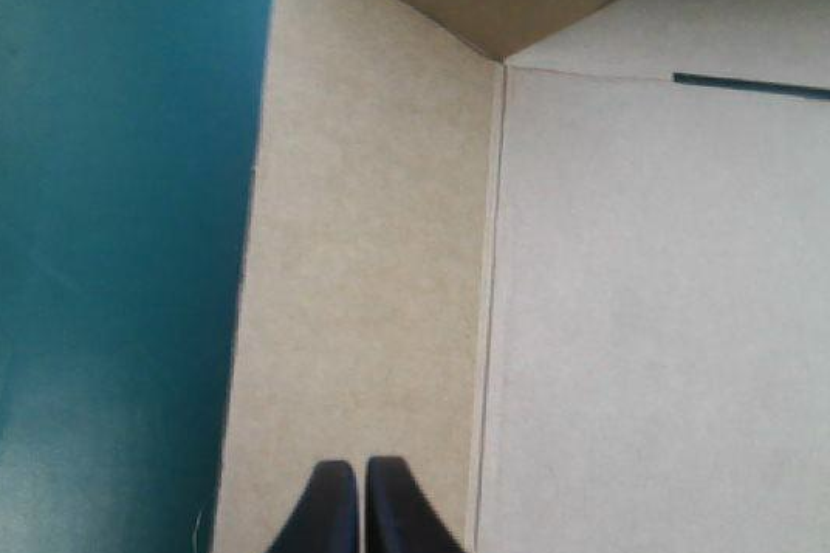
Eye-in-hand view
Question: gripper to the teal-green cover located at [62, 129] move?? left right up down fwd back
Answer: left: 10.1 cm, then up: 3.8 cm, then forward: 17.2 cm

